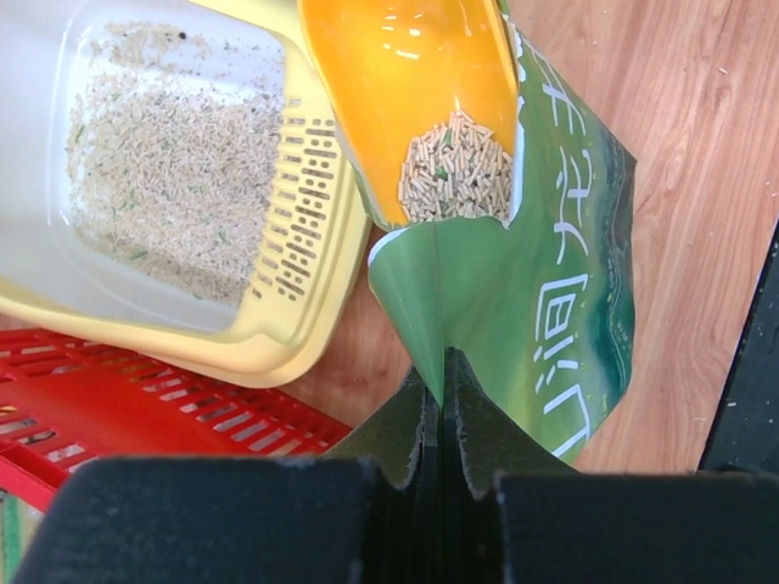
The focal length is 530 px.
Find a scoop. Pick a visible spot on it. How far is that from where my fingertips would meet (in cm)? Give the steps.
Where the fingertips would meet: pixel (441, 359), depth ≈ 14.9 cm
Scoop: pixel (409, 55), depth ≈ 16.6 cm
Ahead = object depth − fingertip depth = 16.6 − 14.9 = 1.7 cm
Right of the fingertips ≈ -1.0 cm
Down from the fingertips ≈ -9.4 cm
Straight-line distance = √(ahead² + right² + down²) = √(1.7² + (-1.0)² + (-9.4)²) = 9.6 cm
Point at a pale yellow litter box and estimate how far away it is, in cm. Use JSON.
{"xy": [83, 231], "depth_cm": 50.5}
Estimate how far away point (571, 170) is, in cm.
18.9
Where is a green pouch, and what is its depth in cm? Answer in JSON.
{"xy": [514, 292], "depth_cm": 16.4}
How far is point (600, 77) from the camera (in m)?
0.374
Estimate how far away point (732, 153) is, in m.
0.360
